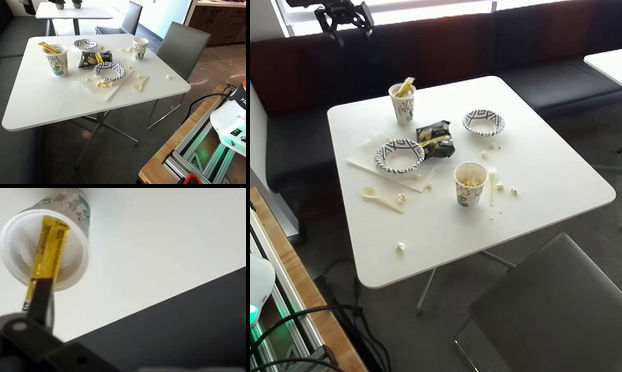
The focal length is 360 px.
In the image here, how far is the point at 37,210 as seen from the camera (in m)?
0.331

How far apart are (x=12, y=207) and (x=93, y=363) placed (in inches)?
15.99

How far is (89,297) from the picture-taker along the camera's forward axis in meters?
0.522

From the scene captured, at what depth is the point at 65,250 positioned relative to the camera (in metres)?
0.364

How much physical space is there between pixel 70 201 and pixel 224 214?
0.625ft

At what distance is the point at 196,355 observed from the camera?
2.677 ft

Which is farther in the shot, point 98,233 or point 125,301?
point 125,301

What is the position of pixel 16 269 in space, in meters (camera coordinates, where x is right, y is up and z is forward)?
(-0.111, 0.011, 0.362)

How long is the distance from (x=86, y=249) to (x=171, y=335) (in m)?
0.487

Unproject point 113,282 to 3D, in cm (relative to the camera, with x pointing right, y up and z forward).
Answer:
(-1.4, -0.3, 50.6)

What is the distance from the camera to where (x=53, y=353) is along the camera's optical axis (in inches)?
3.75

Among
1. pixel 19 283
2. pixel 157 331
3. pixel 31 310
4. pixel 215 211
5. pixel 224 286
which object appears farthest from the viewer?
pixel 157 331

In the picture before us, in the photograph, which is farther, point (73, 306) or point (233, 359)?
point (233, 359)

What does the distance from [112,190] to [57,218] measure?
4.67 inches

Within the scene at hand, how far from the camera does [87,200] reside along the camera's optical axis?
0.444 m

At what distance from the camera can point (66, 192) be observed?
1.354 ft

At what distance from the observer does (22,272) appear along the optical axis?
36.6cm

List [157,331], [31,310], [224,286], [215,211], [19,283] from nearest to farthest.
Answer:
1. [31,310]
2. [215,211]
3. [19,283]
4. [224,286]
5. [157,331]

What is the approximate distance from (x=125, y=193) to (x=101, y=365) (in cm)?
36.9

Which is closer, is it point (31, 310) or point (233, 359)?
point (31, 310)

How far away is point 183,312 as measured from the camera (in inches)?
29.95

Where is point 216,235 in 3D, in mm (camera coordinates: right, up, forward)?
(115, 57, 460)

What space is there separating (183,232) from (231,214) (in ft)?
0.195
